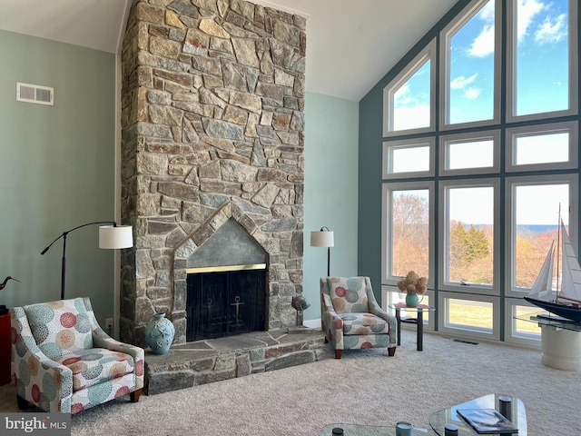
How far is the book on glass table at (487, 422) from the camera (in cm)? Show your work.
Edge pixels: (456, 410), (518, 431)
True size ≈ 41.3 cm
Size in the image = √((518 - 456)² + (431 - 410)²) = 65 px
Focal length ≈ 460 px
Distance = focal length · true size / size in the image = 460 · 41.3 / 65 = 292.3 cm
